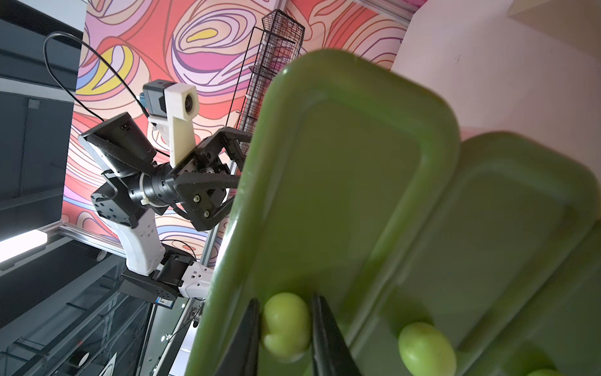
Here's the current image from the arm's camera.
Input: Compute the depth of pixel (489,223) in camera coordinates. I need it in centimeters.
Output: 8.8 centimeters
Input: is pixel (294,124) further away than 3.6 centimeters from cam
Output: yep
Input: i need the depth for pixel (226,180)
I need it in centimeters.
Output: 23.8 centimeters
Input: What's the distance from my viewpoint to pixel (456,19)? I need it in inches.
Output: 16.1 inches
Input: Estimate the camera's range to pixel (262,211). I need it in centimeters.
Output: 8.1 centimeters
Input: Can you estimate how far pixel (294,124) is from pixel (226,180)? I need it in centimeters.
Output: 18.5 centimeters
